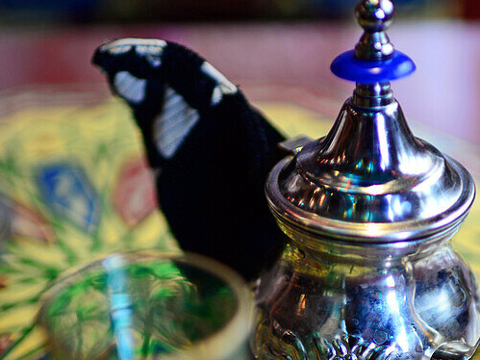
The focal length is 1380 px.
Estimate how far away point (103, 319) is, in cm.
43.6
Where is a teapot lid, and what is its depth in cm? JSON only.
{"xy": [371, 157], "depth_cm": 44.5}
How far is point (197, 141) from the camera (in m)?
0.515
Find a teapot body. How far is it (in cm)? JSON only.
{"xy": [360, 323], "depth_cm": 45.2}
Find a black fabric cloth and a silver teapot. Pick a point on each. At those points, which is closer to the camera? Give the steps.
Black fabric cloth: at (200, 149), depth ≈ 51.6 cm
Silver teapot: at (382, 260), depth ≈ 44.5 cm
Comparison: 44.5 < 51.6
Closer: silver teapot
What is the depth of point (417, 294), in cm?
45.9
